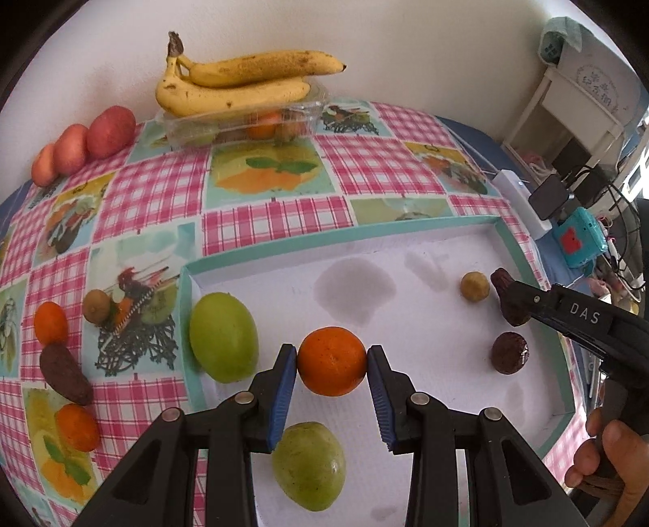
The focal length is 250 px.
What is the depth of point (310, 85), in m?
0.220
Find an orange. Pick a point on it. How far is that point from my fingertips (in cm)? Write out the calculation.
Where the fingertips would meet: at (328, 350), depth ≈ 13.1 cm
Orange: at (332, 357), depth ≈ 10.4 cm
Ahead = object depth - fingertip depth = 10.4 - 13.1 = -2.7 cm
Right of the fingertips ≈ 0.2 cm
Down from the fingertips ≈ -0.4 cm
Straight-line distance = √(ahead² + right² + down²) = √((-2.7)² + 0.2² + (-0.4)²) = 2.7 cm
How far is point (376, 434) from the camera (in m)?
0.136
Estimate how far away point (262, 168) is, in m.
0.215
